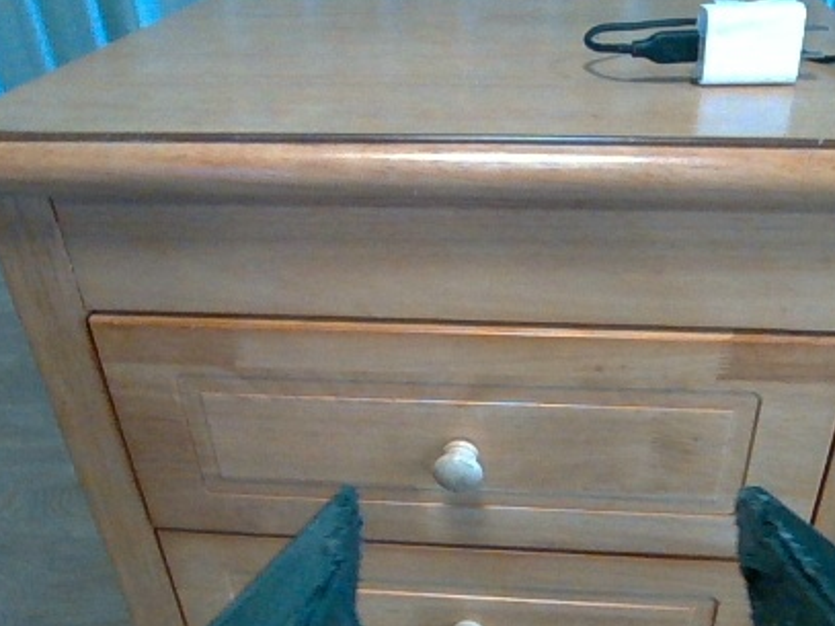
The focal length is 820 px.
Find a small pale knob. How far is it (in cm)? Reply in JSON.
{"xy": [460, 466], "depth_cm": 41.5}
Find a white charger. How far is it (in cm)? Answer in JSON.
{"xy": [751, 40], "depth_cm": 38.9}
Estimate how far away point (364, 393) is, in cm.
41.1
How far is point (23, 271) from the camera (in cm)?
39.6
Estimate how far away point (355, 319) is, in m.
0.396
